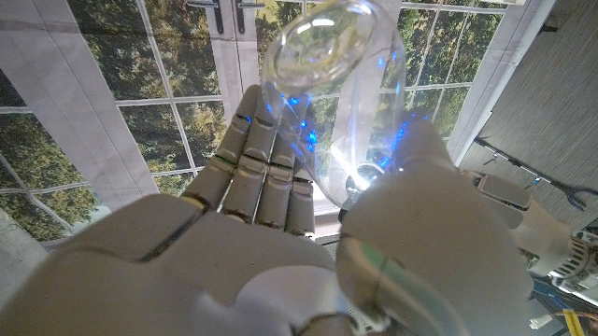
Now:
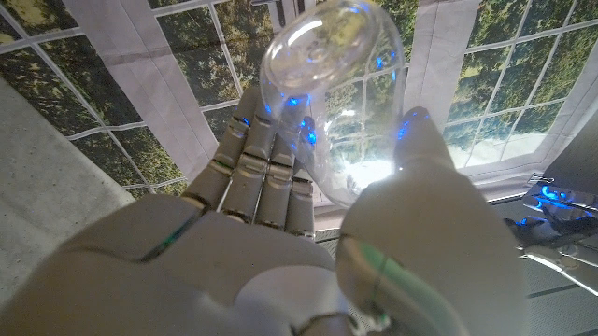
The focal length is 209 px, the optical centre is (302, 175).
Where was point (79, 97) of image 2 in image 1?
out of view
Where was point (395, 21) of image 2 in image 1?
hidden
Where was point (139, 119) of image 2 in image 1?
[21, 103]
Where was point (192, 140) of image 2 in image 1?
[100, 138]
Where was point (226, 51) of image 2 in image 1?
[154, 45]
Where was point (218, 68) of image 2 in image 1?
[142, 61]
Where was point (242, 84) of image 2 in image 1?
[171, 83]
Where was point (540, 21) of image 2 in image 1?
[430, 77]
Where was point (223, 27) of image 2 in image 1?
[152, 19]
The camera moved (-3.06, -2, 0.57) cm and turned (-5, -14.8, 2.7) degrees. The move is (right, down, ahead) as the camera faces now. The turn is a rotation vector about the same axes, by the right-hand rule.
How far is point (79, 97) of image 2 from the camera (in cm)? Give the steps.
In image 1: out of view, so can't triangulate
Depth by eye ≈ 50.4 cm
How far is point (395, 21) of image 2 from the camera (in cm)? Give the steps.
In image 1: hidden, so can't triangulate
Depth by eye ≈ 48.2 cm
